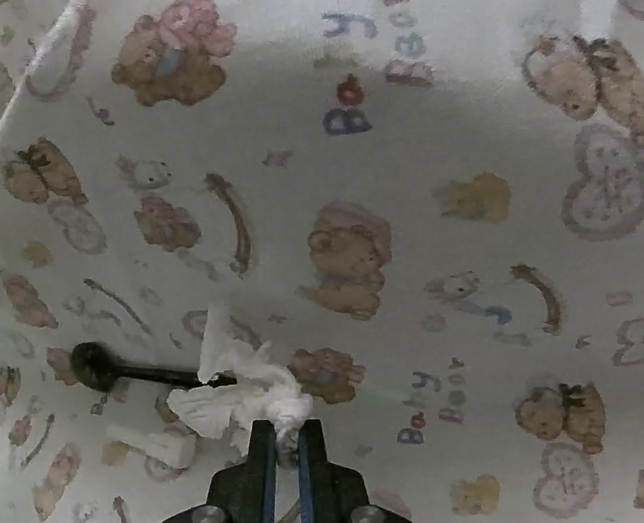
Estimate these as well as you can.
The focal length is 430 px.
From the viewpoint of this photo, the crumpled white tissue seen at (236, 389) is 0.140 meters away.
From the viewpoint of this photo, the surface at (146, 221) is 0.132 meters away.
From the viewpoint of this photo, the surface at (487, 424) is 0.146 meters away.
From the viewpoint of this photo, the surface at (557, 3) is 0.082 meters away.
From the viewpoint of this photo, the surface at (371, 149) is 0.097 meters away.
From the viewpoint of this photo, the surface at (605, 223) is 0.092 meters away.
